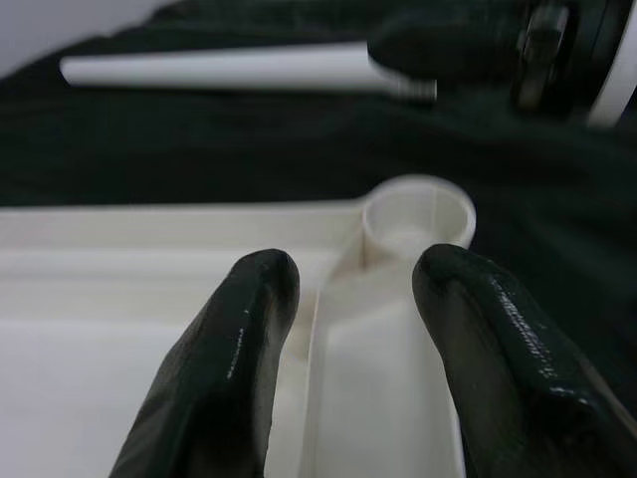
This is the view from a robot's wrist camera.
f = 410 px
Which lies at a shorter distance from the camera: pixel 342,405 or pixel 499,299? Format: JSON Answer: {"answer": "pixel 499,299"}
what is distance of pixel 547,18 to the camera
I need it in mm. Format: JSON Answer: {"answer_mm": 155}
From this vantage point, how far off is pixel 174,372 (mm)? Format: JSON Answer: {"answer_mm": 60}
